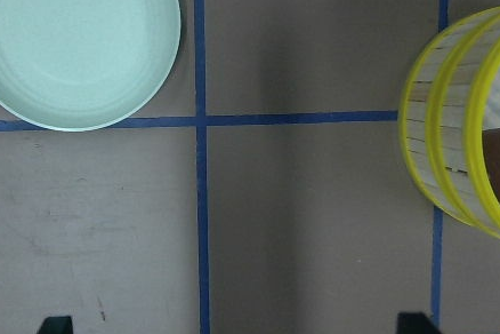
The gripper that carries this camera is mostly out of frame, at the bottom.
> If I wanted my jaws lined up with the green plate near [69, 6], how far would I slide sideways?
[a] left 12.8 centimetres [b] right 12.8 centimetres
[a] left 12.8 centimetres
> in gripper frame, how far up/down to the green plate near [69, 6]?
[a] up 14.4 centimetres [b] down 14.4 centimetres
[a] up 14.4 centimetres
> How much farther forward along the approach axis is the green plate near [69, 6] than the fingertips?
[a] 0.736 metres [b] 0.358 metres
[b] 0.358 metres
